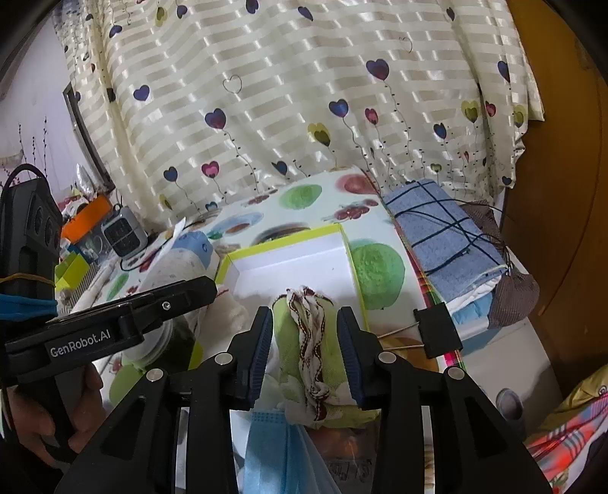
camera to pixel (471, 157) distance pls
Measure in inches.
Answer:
21.8 inches
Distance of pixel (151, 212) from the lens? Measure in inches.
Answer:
24.7 inches
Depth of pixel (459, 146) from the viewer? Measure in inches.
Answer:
20.9 inches
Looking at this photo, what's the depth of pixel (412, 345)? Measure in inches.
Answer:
6.5 inches
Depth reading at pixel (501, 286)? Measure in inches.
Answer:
15.9 inches
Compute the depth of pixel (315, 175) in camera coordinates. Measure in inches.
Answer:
19.1 inches
